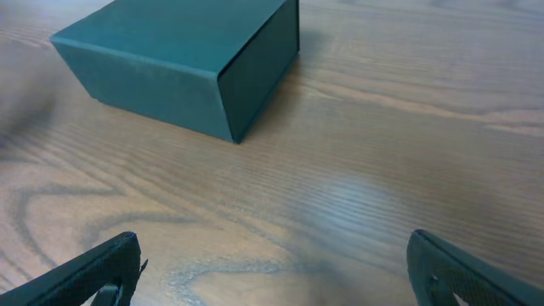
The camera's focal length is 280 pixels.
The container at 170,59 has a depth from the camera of 9.2 in.
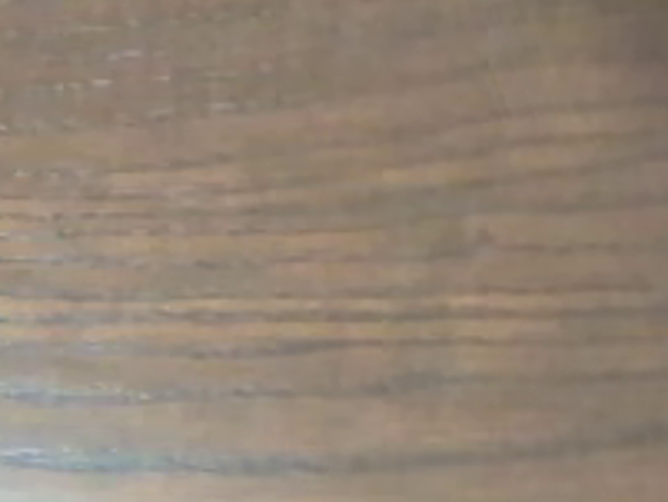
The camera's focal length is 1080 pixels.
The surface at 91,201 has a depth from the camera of 10.2 in.
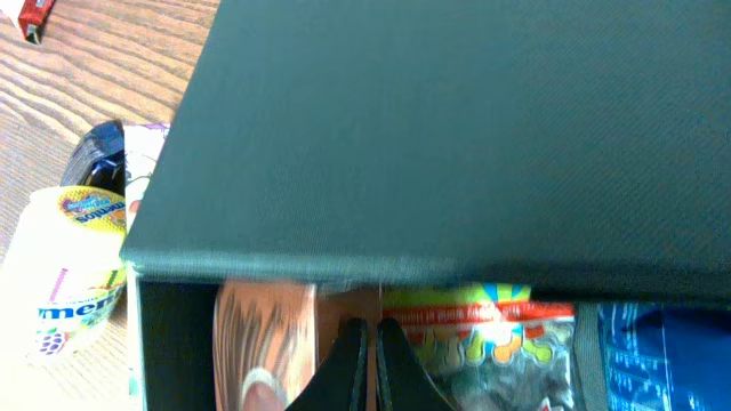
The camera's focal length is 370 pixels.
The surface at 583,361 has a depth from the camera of 4.9 in.
